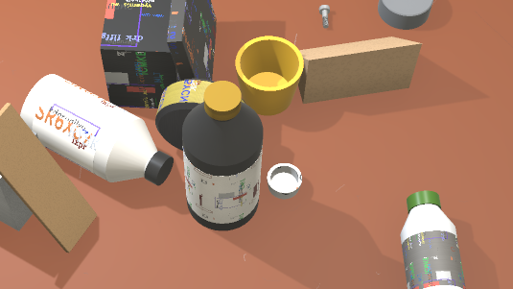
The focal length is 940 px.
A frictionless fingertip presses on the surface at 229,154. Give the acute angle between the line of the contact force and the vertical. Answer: 57 deg
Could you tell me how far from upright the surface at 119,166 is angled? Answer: 22 deg
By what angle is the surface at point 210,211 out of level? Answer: 90 deg
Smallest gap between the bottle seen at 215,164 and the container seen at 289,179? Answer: 10 mm
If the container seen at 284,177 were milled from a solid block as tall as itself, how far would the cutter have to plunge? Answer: 11 mm
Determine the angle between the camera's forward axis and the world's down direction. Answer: 33 deg
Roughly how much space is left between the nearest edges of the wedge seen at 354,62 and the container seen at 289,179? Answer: 81 mm
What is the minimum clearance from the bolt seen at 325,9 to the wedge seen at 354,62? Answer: 21 mm
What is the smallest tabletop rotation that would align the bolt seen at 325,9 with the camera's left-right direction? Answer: 88 deg
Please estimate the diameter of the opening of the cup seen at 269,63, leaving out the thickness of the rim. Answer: 57 mm
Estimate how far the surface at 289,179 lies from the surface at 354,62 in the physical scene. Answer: 127 mm
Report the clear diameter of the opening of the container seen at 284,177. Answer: 27 mm
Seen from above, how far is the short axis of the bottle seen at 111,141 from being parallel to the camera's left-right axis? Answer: 62 deg
